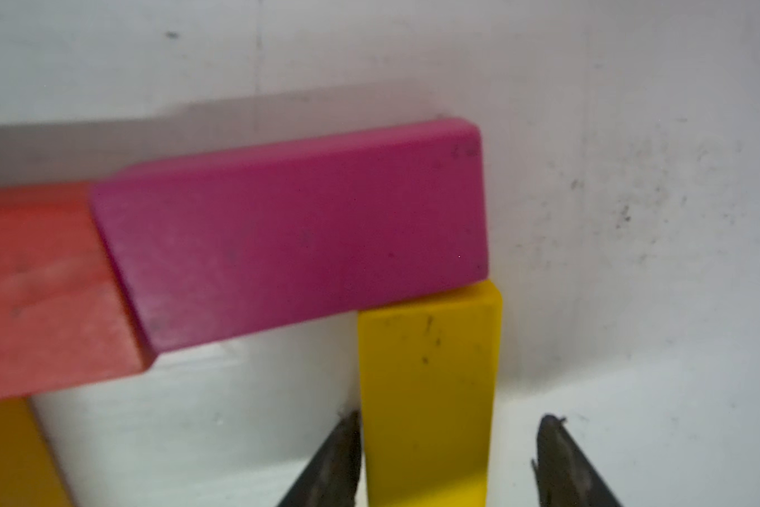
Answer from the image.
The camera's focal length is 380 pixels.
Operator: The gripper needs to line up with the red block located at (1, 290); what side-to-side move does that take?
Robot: Left by 2.3 inches.
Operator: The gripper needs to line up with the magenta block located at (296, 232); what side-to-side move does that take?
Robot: Left by 0.9 inches.
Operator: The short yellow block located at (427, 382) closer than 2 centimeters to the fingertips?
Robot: No.
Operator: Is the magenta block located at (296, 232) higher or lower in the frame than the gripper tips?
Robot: Higher.
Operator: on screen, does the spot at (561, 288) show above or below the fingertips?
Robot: Above.
